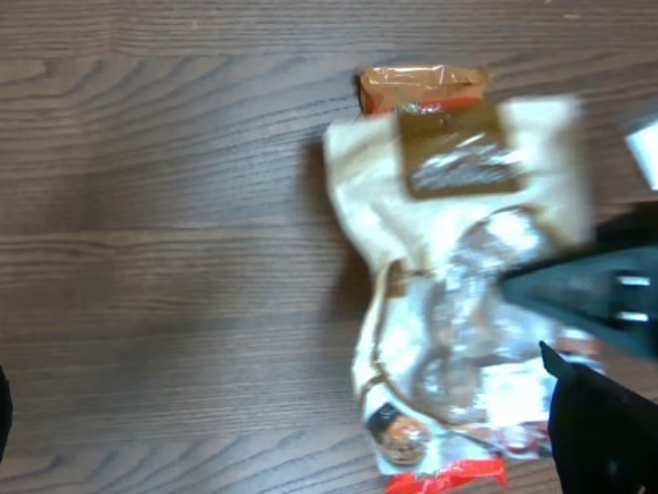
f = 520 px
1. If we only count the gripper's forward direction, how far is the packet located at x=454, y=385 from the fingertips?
0.17 m
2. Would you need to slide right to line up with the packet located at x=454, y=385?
Yes
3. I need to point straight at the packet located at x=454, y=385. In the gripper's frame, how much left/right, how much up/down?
0.11 m right / 0.16 m down
